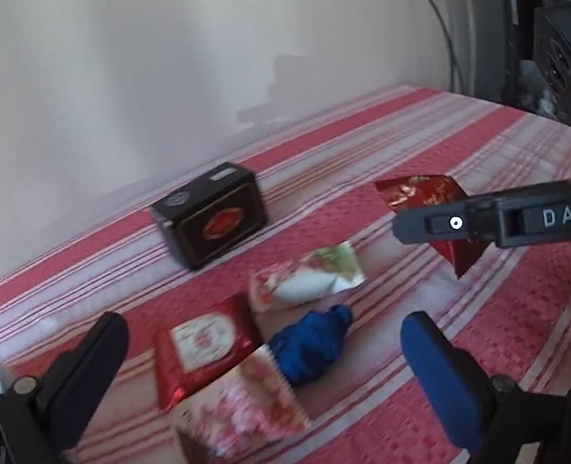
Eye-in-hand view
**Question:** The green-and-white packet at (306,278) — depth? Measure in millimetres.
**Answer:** around 224 mm

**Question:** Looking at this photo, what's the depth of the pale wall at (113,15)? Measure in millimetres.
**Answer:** around 301 mm

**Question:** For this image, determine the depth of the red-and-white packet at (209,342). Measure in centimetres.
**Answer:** around 17.9 cm

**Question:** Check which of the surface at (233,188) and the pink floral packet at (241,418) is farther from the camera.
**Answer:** the surface at (233,188)

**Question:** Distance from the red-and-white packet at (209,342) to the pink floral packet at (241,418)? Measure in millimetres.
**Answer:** around 51 mm

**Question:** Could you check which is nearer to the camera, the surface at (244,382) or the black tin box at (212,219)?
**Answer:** the surface at (244,382)

